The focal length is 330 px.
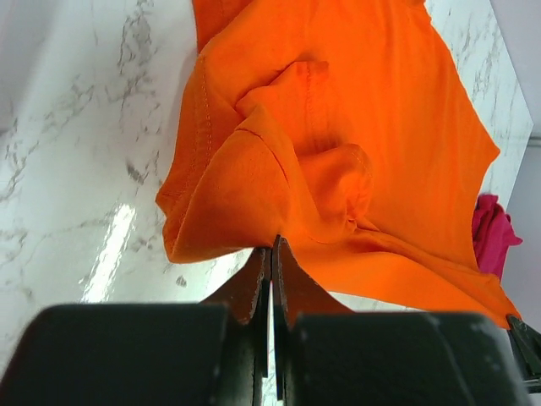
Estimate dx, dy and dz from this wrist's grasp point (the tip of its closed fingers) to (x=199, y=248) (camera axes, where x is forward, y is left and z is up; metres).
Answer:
(0.002, 0.033, -0.001)

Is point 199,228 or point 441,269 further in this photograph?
point 441,269

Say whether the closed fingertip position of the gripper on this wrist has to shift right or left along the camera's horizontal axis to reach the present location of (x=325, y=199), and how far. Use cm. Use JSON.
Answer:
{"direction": "right", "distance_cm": 4.3}

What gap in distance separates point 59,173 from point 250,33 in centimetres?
15.4

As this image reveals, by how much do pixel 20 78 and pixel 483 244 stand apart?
0.698 metres

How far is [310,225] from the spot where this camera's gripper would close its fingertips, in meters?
0.123

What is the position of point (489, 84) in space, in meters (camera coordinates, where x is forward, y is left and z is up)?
(0.555, -0.363, 0.203)

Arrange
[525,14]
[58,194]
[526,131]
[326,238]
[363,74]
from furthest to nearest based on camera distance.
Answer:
[526,131] > [525,14] > [363,74] > [326,238] > [58,194]

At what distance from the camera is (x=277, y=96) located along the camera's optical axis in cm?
25.7

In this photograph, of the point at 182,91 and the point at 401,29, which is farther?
the point at 401,29

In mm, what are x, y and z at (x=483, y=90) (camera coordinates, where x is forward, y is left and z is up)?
(543, -346, 189)

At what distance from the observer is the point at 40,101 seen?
6.73 inches

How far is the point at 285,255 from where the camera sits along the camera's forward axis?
0.393 ft

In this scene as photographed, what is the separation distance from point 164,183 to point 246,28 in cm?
12.1

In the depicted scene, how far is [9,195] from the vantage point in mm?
170

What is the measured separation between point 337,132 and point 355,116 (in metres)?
0.034

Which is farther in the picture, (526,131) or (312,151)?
(526,131)

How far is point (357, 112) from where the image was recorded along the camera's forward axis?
32.8 centimetres

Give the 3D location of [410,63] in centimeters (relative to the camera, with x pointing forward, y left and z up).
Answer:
(37.0, -15.2, 15.9)

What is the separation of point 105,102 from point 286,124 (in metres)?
0.133

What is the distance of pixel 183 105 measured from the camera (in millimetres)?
218

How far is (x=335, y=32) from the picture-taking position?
0.961 ft

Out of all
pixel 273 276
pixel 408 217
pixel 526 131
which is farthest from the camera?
pixel 526 131

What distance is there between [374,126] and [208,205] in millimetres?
255

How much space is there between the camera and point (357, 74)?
1.052ft

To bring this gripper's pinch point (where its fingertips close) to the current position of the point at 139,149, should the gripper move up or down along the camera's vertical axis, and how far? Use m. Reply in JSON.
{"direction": "up", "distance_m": 0.053}

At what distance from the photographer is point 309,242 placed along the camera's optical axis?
0.899 ft
